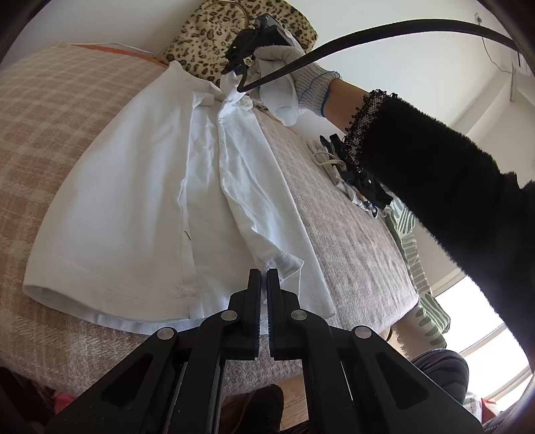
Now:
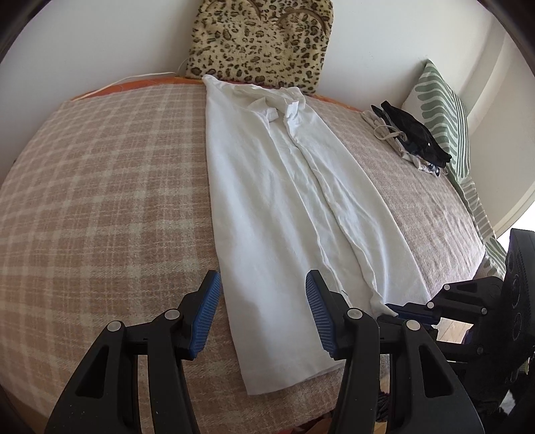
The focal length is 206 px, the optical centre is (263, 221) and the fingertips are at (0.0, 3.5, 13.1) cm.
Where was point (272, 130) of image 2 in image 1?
[200, 109]
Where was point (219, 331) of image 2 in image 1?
[40, 215]
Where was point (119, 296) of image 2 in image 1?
out of view
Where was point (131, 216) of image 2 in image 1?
[25, 139]
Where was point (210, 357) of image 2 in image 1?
[20, 235]
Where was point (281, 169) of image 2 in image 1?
[184, 129]
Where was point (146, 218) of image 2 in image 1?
[34, 144]
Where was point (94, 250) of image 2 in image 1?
out of view
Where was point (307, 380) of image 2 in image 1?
[99, 325]
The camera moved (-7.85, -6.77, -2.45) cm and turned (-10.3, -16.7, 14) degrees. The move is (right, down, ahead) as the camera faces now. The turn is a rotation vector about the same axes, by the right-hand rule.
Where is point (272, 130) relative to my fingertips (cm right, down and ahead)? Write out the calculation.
In image 1: (200, 109)
Lens distortion: too large to triangulate
Depth by eye ≈ 29.6 cm
Right of the camera ≈ 1.4 cm
Down from the camera ≈ -14.0 cm
From the fingertips = (right, down, depth) - fingertips = (1.4, -14.0, 29.6) - (0.0, 3.5, 13.1) = (1.4, -17.5, 16.5) cm
Between the fingers? no
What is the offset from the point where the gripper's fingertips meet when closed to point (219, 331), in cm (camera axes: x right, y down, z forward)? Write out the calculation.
In image 1: (40, 215)
Lens distortion: large, but it mostly cancels out here
Corrected for the turn = (40, 215) rotated by (10.3, 16.7, -14) degrees = (141, 220)
Parallax in y = 220 - 331 = -111 px
Pixels from centre = 220 - 221 = -1 px
Depth = (focal length · move down - pixels from centre · move ahead) / parallax = (206 · (-6.77) - (-1) · (-2.45)) / (-111) = (-1394.62 - 2.45) / (-111) = -1397.07 / (-111) = 12.6 cm
Right of the camera ≈ -3.0 cm
Down from the camera ≈ 7.7 cm
From the fingertips = (right, down, depth) - fingertips = (-3.0, 7.7, 12.6) - (0.0, 3.5, 13.1) = (-3.0, 4.2, -0.5) cm
Between the fingers? no
